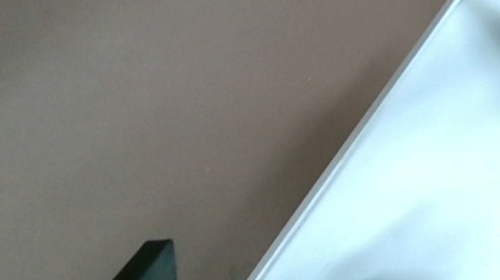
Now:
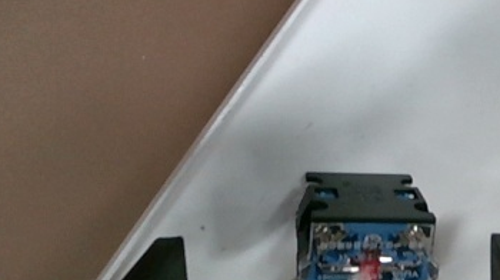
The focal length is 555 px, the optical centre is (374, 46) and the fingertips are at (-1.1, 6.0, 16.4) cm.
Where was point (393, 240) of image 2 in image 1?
out of view
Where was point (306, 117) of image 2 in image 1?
[327, 258]
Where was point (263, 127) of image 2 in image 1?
[297, 266]
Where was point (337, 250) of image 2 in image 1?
out of view
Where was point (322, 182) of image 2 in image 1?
out of view
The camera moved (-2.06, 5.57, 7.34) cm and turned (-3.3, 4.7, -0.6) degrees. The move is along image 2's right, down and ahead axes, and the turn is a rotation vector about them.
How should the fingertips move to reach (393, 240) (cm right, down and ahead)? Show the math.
Match in image 1: out of view, so can't triangulate
Depth ≈ 14.7 cm
Right of the camera = (x - centre x) × depth / focal length = (393 - 374) × 14.7 / 555 = 0.5 cm
Down from the camera = (y - centre y) × depth / focal length = (240 - 46) × 14.7 / 555 = 5.1 cm
Offset = (right, down, depth) - fingertips = (0.5, 5.1, 14.7) - (-1.1, 6.0, 16.4) = (1.6, -0.9, -1.7) cm
Between the fingers? yes
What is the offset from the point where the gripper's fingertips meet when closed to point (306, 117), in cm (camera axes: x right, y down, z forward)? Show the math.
Match in image 1: (327, 258)
Lens distortion: small
With the camera's turn undone = (327, 258) rotated by (3.3, -4.7, 0.6) degrees = (280, 223)
Disparity in y = 223 - 117 = 106 px
Pixels from centre = 223 - 46 = 177 px
Depth = (focal length × move down - pixels from centre × move ahead) / disparity = (555 × 5.57 - 177 × 7.34) / 106 = (3091.35 - 1299.18) / 106 = 1792.17 / 106 = 16.9 cm
Right of the camera = (x - centre x) × depth / focal length = (306 - 374) × 16.9 / 555 = -2.1 cm
Down from the camera = (y - centre y) × depth / focal length = (117 - 46) × 16.9 / 555 = 2.2 cm
Offset = (right, down, depth) - fingertips = (-2.1, 2.2, 16.9) - (-1.1, 6.0, 16.4) = (-1.0, -3.8, 0.5) cm
Between the fingers? no
